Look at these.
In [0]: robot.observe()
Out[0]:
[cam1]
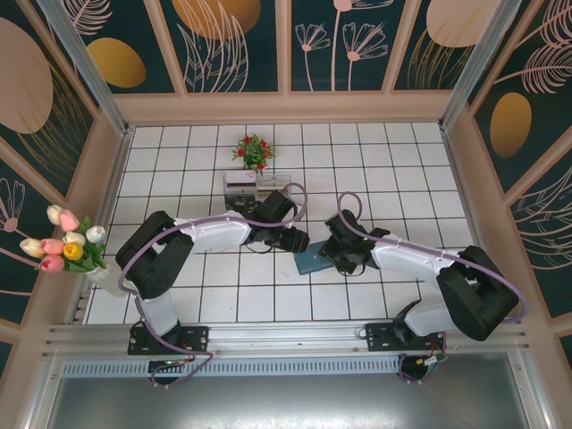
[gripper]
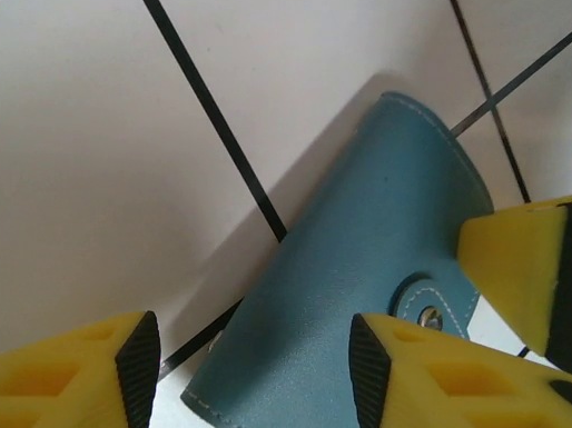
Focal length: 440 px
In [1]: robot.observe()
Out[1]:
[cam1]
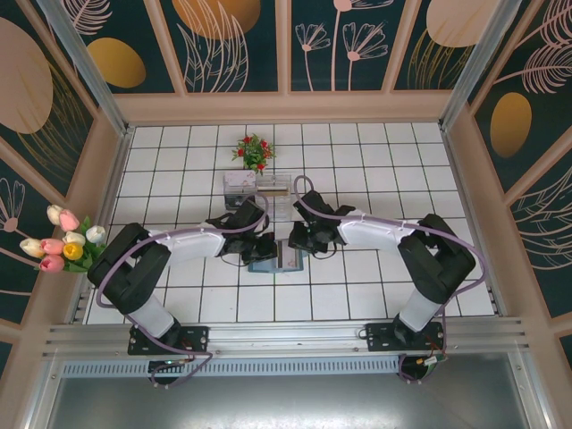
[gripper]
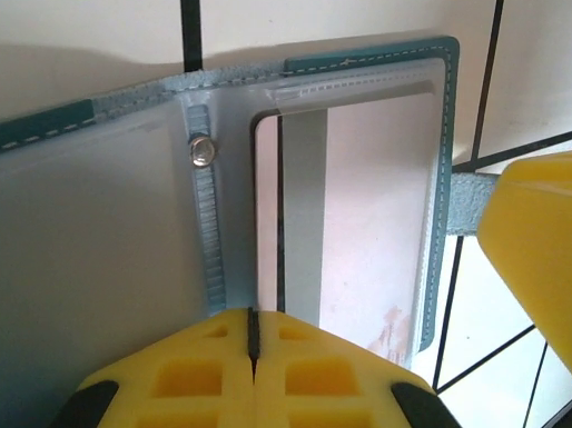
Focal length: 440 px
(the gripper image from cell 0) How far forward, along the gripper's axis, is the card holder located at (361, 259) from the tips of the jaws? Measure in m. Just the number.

0.026

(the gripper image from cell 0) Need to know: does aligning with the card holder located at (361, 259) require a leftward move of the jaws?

No

